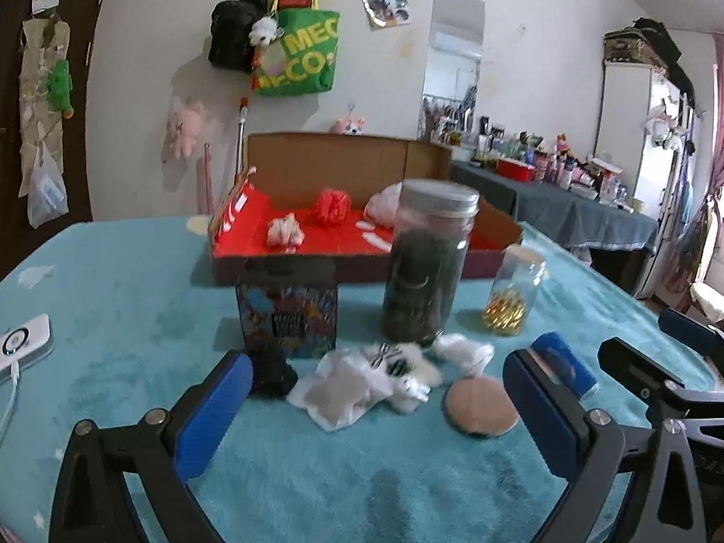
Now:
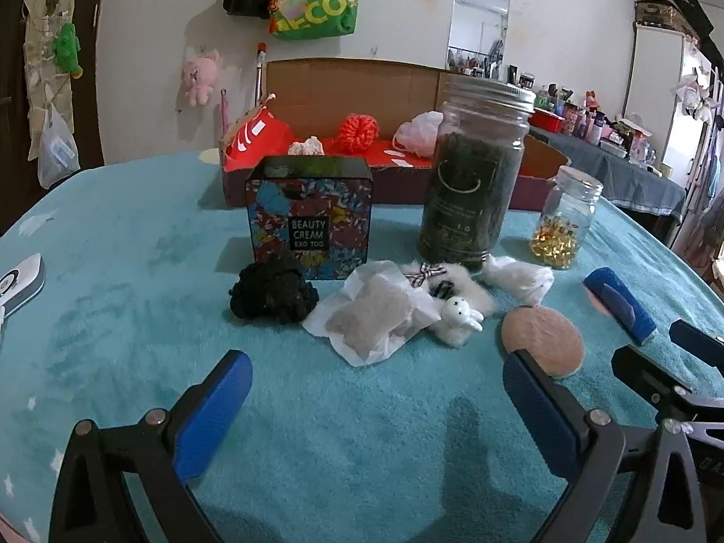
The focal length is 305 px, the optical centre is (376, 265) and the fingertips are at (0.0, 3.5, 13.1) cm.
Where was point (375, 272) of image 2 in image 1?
[342, 356]
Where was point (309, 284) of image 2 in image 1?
[289, 366]
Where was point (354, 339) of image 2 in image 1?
[326, 410]
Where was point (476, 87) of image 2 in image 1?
[424, 199]
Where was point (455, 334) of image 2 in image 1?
[406, 404]
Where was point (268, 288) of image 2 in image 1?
[258, 371]
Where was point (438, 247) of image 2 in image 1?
[396, 329]
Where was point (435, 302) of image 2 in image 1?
[389, 380]
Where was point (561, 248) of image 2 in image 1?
[509, 319]
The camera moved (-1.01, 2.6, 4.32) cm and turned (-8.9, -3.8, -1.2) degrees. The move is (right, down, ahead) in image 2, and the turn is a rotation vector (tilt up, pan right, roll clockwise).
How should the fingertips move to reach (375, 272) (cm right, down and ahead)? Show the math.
Same point in image 1: (342, 356)
Lens distortion: too large to triangulate
Depth by eye ≈ 16.3 cm
Right of the camera = (x - centre x) × depth / focal length = (375 - 376) × 16.3 / 305 = -0.1 cm
Down from the camera = (y - centre y) × depth / focal length = (272 - 265) × 16.3 / 305 = 0.4 cm
Offset = (right, down, depth) - fingertips = (-0.1, 0.4, 16.3) - (0.0, 3.5, 13.1) = (-0.1, -3.1, 3.2) cm
Is that point where the fingertips would close? no
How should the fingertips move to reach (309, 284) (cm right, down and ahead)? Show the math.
Same point in image 1: (289, 366)
Lens distortion: too large to triangulate
Depth by eye ≈ 15.3 cm
Right of the camera = (x - centre x) × depth / focal length = (309 - 376) × 15.3 / 305 = -3.4 cm
Down from the camera = (y - centre y) × depth / focal length = (284 - 265) × 15.3 / 305 = 1.0 cm
Offset = (right, down, depth) - fingertips = (-3.4, 1.0, 15.3) - (0.0, 3.5, 13.1) = (-3.4, -2.5, 2.2) cm
Is that point where the fingertips would close? no
